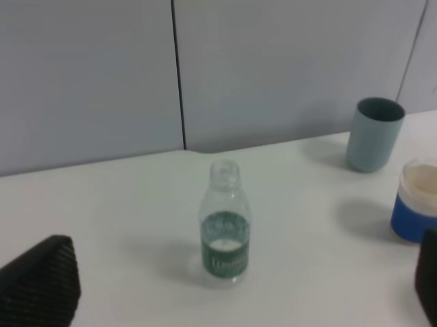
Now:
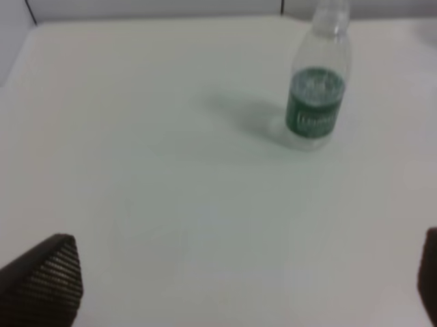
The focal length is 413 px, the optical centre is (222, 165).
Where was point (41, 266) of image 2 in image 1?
on the gripper
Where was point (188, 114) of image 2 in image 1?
[103, 267]
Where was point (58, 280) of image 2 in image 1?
on the gripper
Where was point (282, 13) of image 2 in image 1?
[185, 149]
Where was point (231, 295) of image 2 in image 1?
out of view
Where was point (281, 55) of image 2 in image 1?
[190, 188]
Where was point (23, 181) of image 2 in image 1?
out of view
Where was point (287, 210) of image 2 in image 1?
out of view
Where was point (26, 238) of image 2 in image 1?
out of view
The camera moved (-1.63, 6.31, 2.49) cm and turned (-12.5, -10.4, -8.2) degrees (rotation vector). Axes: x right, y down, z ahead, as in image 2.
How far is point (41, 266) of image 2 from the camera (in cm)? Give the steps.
Same point in image 1: it moves with the camera, so can't triangulate
Depth by eye ≈ 10.9 cm
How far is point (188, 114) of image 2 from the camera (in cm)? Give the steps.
Same point in image 1: (103, 267)
Lens distortion: small
With the camera's turn undone = (103, 267) rotated by (12.5, 10.4, 8.2) degrees = (177, 161)
Parallax in y = 161 − 114 = 47 px
Pixels from centre = 161 − 165 = -4 px
Depth = (focal length × move down − pixels from centre × move ahead) / parallax = (413 × 6.31 − (-4) × 2.49) / 47 = (2606.03 − (-9.96)) / 47 = 2615.99 / 47 = 55.7 cm
